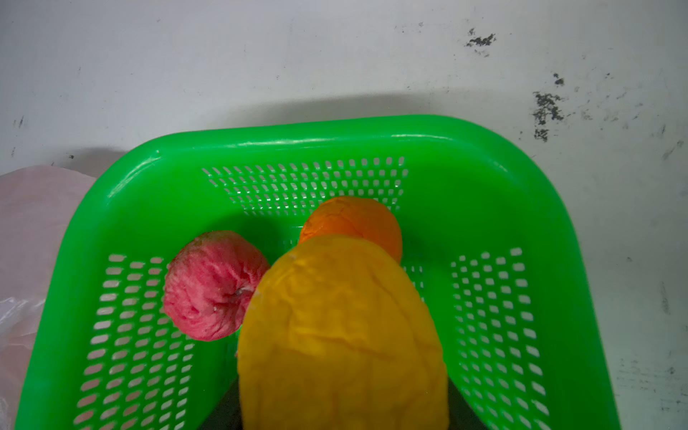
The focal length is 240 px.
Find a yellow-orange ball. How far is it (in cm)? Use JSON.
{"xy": [338, 327], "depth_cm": 6.2}
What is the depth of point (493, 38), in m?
0.245
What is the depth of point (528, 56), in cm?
23.6
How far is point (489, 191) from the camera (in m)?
0.129
